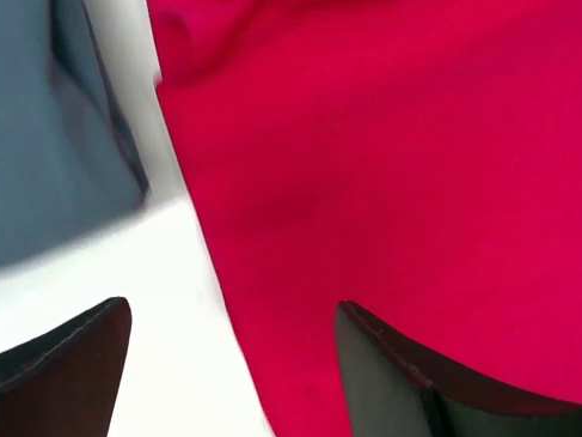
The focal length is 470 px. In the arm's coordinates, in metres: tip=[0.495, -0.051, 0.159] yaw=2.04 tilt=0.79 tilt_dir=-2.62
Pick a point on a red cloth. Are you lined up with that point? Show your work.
Red cloth: pixel (403, 134)
Spot straight below the gripper: (250, 263)
Gap right in the image ≈ 0.084 m
Gap up in the image ≈ 0.073 m
Image right, in the arm's axes = (cos(yaw), sin(yaw)) = (cos(2.04), sin(2.04)) = (-0.452, 0.892)
Image up, in the arm's axes = (-sin(yaw), cos(yaw)) = (-0.892, -0.452)
Move = gap right × image right + gap up × image up = 0.084 × (-0.452, 0.892) + 0.073 × (-0.892, -0.452) = (-0.103, 0.042) m
Target = tip + move = (0.495, -0.051) + (-0.103, 0.042) = (0.392, -0.009) m
Length of the move = √((-0.103)² + 0.042²) = 0.111 m
Lined up (within 0.02 m)? 0.111 ≥ 0.02, so no
